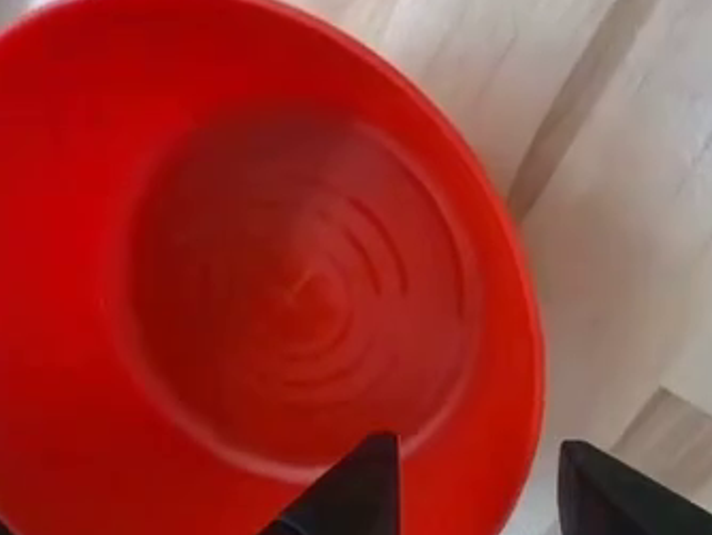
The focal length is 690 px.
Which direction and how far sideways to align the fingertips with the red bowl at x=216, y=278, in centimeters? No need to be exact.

Left: 6 centimeters.

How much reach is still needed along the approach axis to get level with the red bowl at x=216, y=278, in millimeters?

56 millimeters.

